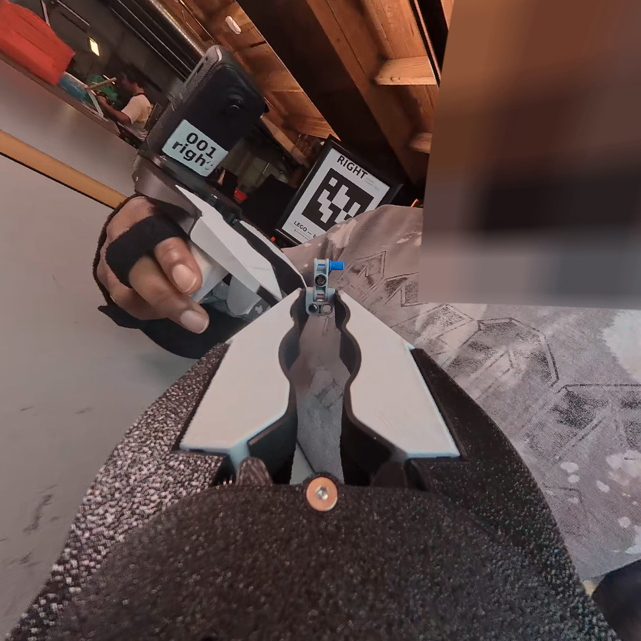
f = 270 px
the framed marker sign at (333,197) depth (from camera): 76.9 cm
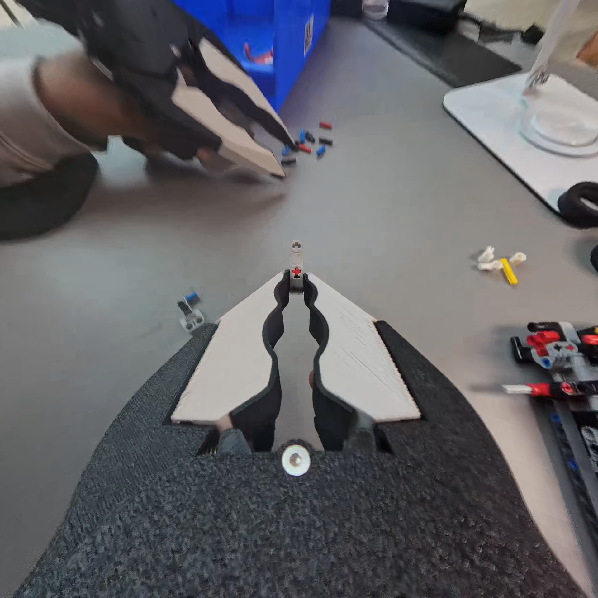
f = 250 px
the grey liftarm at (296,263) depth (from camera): 14.7 cm
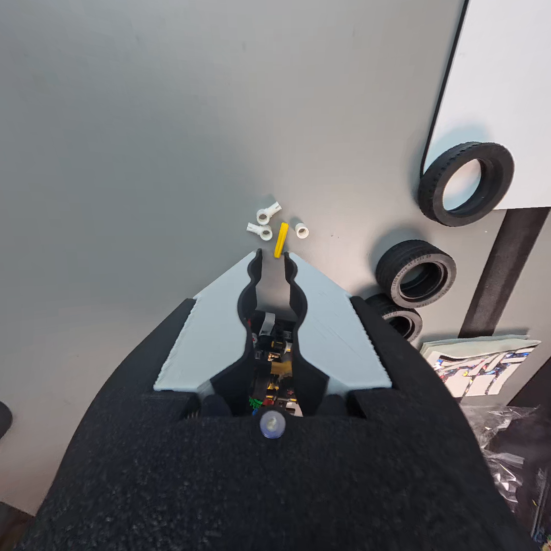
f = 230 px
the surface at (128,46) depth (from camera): 10.0 cm
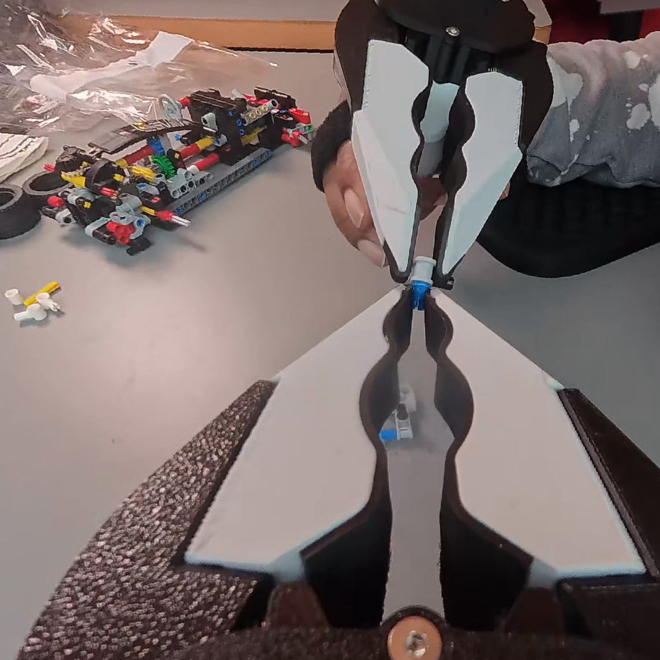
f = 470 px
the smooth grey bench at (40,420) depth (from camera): 28.4 cm
